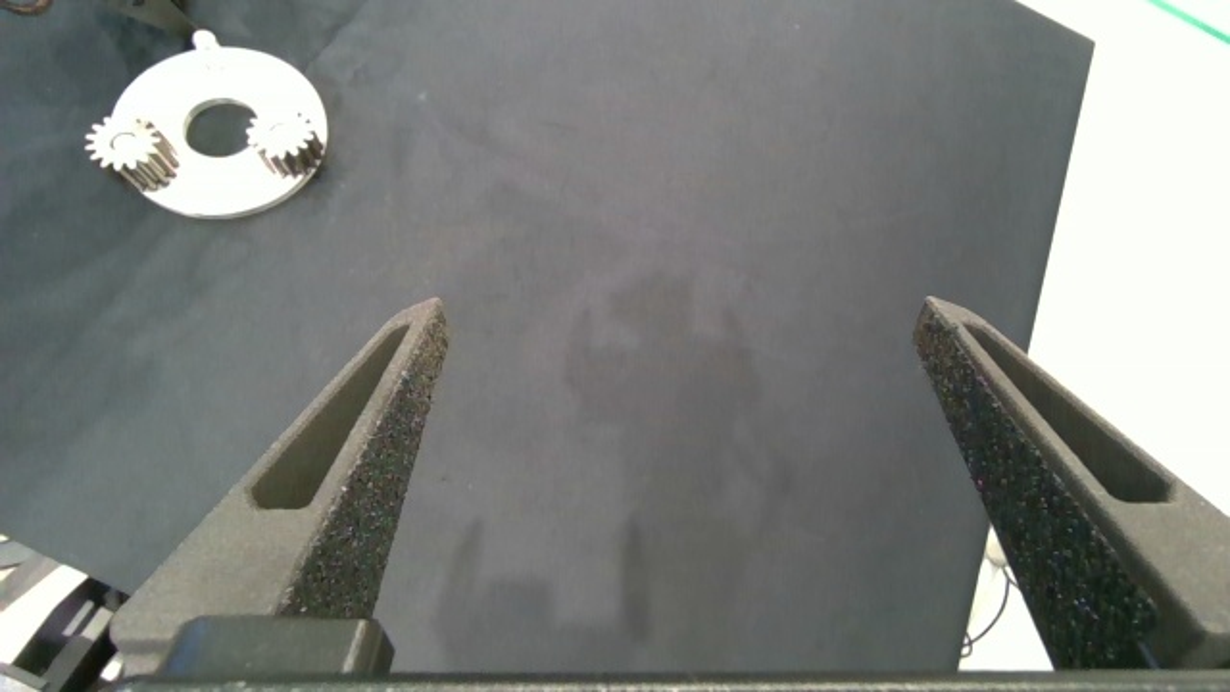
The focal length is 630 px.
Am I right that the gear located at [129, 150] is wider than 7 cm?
No.
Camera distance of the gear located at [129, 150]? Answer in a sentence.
The depth is 41.2 cm.
